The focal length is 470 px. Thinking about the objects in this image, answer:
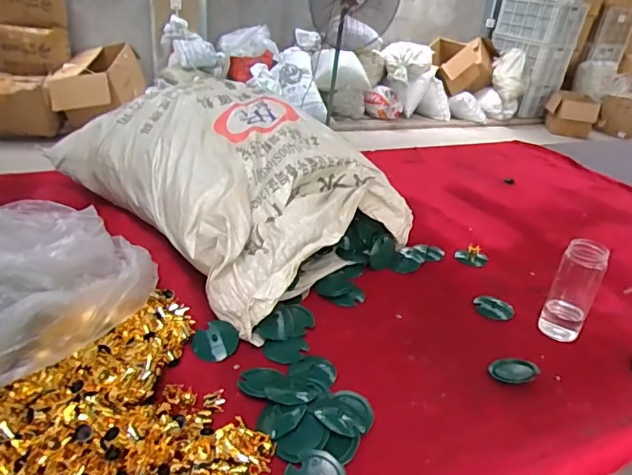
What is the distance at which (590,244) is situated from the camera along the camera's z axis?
32.42 inches

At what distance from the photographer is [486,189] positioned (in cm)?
153.8

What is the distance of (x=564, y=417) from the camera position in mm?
706

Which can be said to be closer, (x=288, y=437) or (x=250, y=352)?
(x=288, y=437)

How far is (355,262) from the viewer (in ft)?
3.400

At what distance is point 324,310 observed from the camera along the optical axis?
0.899m

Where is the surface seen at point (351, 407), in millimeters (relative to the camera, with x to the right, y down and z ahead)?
(51, 242, 667)

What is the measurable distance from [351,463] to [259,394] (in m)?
0.165

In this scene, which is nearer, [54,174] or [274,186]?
[274,186]

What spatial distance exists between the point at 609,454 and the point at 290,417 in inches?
18.97

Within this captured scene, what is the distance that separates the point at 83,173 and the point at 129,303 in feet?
2.007

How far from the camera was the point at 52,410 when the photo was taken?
601mm

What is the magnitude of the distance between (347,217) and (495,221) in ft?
1.971

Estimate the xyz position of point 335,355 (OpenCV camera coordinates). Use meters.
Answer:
(0.033, 0.202, 0.798)

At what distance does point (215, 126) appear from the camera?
3.312 feet

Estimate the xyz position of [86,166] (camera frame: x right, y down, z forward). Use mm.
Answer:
(-573, -177, 1170)

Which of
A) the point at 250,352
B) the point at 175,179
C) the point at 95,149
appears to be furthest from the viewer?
the point at 95,149

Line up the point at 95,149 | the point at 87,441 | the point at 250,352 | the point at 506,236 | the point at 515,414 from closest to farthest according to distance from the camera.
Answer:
the point at 87,441 → the point at 515,414 → the point at 250,352 → the point at 95,149 → the point at 506,236

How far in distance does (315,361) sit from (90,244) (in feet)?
1.425

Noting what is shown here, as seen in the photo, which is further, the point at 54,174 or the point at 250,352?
the point at 54,174

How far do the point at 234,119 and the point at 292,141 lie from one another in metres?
0.151

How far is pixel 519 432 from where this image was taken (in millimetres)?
678

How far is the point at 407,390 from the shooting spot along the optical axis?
73.4cm
